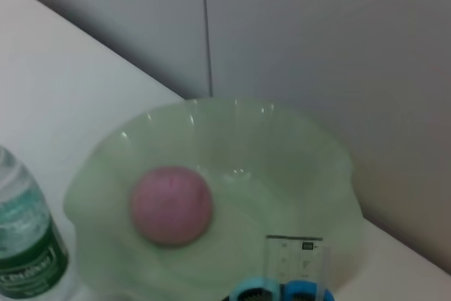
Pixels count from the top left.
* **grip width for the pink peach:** 6 cm
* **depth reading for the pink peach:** 42 cm
